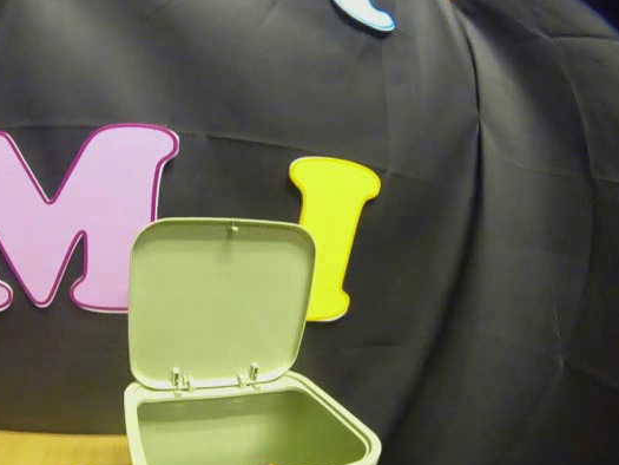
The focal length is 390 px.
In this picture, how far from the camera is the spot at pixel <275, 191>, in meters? Around 0.558 m.
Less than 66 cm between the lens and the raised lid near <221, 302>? Yes.
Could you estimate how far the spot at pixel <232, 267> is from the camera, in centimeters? Around 35.7 cm.
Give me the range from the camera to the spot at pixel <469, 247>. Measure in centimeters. Around 73.3 cm.
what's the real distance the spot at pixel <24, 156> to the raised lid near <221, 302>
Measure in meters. Around 0.349 m.
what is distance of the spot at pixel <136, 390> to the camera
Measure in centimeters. Around 30.6 cm.
